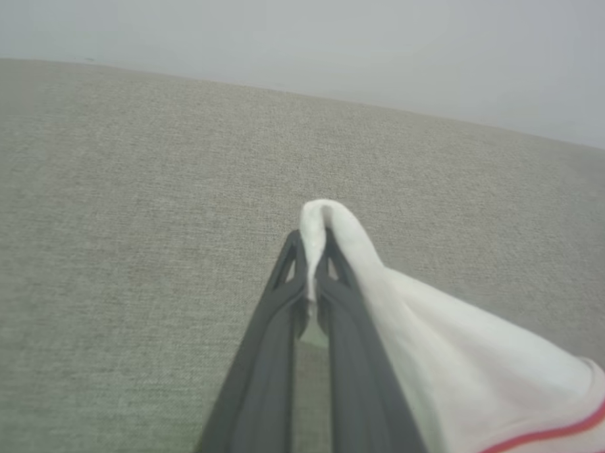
Depth comparison between point (61, 271) and point (535, 204): which is farther? Tell me briefly.
Point (535, 204), I'd say.
Depth comparison between point (330, 299) and point (0, 320): which is farther? Tell me briefly.
Point (0, 320), I'd say.
Depth comparison between point (15, 261) and point (108, 368): which is farther? Tell me briefly.
Point (15, 261), I'd say.
What is the true 3D distance from point (61, 126) to point (15, 261)? (Unit: metres) A rough figure will do. Tell me briefly.
Looks like 0.12 m.
Report the depth value at point (61, 126). (Unit: metres) A rough figure will do. Tell me briefly.
Approximately 0.24 m.
What is the Euclidean distance between point (0, 320) and point (61, 271)? (Unit: metres) A rough figure will do. Tell me briefly.
Roughly 0.03 m.
How far is point (330, 299) from point (535, 204)? (Unit: metres) A rough figure will do. Tell me briefly.
About 0.26 m.
